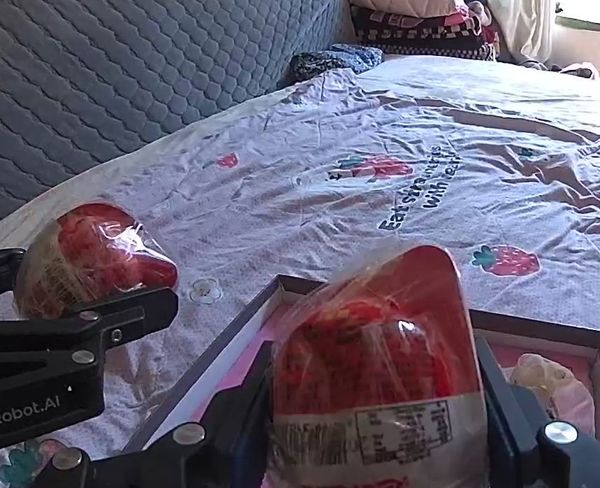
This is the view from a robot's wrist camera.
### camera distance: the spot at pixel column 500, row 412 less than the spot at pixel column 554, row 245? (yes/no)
yes

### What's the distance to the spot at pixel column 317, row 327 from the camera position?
approximately 0.092 m

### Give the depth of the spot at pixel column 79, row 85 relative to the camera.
approximately 0.728 m

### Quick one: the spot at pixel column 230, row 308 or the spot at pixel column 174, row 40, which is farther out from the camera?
the spot at pixel column 174, row 40

